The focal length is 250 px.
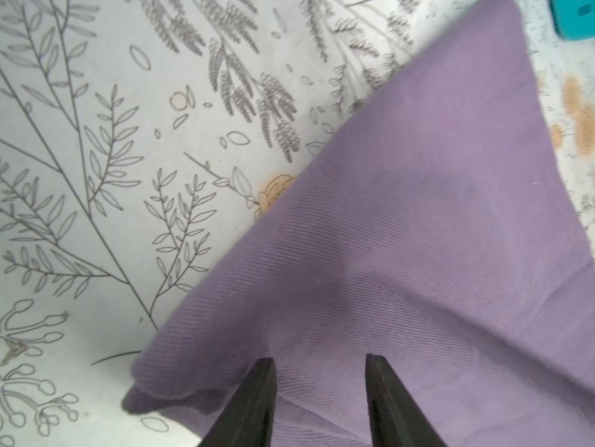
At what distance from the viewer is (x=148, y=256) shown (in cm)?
9.7

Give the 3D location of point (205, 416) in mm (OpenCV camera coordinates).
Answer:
(-37, 74, 105)

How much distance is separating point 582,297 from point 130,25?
1.080ft

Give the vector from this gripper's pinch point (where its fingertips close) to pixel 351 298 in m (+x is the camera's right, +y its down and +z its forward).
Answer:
(0.020, -0.016, 0.027)

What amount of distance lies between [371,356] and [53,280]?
11.1 cm

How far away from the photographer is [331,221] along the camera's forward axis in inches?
4.39

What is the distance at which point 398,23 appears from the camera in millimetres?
126

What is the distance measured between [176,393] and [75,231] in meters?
0.064

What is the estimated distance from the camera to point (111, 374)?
0.096 meters

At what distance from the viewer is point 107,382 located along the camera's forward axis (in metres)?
0.096

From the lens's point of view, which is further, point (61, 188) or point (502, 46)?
point (502, 46)

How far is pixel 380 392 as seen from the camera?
74mm

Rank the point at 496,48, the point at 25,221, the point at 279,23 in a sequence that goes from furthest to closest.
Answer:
the point at 496,48, the point at 279,23, the point at 25,221

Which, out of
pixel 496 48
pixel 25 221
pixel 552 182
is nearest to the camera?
pixel 25 221

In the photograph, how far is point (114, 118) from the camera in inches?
3.54

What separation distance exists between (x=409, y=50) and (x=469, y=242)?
104mm

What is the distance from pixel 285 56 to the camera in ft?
0.353

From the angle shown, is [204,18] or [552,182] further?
[552,182]

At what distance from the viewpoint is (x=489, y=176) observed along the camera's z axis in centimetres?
14.2

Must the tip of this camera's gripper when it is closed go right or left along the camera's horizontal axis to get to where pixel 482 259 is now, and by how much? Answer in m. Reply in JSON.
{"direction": "right", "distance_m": 0.104}

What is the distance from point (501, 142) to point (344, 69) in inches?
4.27

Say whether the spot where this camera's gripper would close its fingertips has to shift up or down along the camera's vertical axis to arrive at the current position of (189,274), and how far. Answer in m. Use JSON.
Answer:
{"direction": "up", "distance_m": 0.031}

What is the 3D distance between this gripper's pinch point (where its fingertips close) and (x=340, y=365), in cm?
3.5

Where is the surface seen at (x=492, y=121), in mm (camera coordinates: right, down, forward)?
(116, -56, 141)

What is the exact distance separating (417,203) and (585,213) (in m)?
0.228

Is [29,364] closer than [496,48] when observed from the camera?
Yes

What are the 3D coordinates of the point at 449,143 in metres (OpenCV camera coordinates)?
(0.084, -0.041, 0.132)
